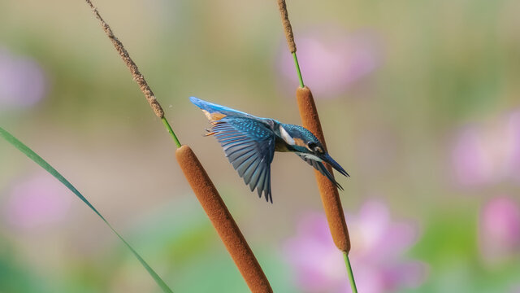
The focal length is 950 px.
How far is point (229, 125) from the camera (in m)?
0.770
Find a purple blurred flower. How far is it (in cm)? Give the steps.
Pixel: (331, 59)
Opposite edges: (279, 67), (379, 54)
Apparent span = √((379 - 279)² + (67 - 54)²) = 101 px
Physical span ≈ 21.5 cm
Distance from the camera = focal length × physical span / apparent span = 950 × 21.5 / 101 = 202.2 cm
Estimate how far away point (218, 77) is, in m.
2.759
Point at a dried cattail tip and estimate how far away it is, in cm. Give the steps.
Pixel: (322, 181)
Opposite edges: (302, 88), (344, 251)
Apparent span = √((344 - 302)² + (251 - 88)²) = 168 px
Physical span ≈ 16.5 cm
Distance from the camera = focal length × physical span / apparent span = 950 × 16.5 / 168 = 93.3 cm
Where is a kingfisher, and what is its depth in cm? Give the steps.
Pixel: (262, 144)
Opposite edges: (189, 98), (348, 175)
Apparent span = √((348 - 189)² + (175 - 98)²) = 177 px
Physical span ≈ 14.3 cm
Distance from the camera = focal length × physical span / apparent span = 950 × 14.3 / 177 = 76.8 cm
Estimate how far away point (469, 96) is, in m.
2.649
